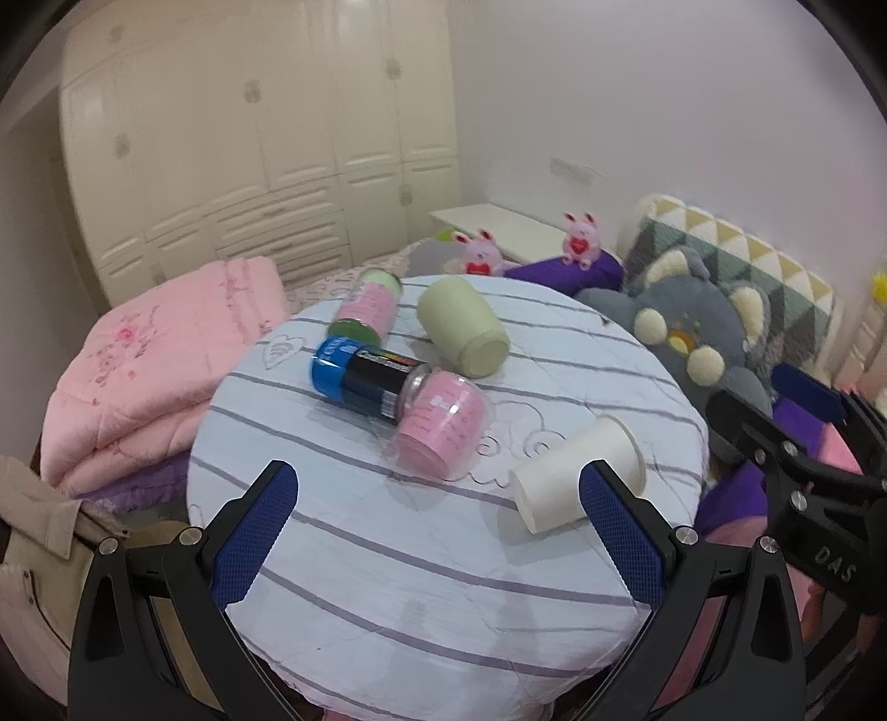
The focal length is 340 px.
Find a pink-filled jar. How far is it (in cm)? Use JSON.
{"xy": [442, 429], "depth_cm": 25.3}
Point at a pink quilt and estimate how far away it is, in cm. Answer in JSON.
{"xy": [195, 344], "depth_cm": 77.7}
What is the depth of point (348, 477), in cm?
27.9
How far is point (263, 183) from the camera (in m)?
1.503
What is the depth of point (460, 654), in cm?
16.0
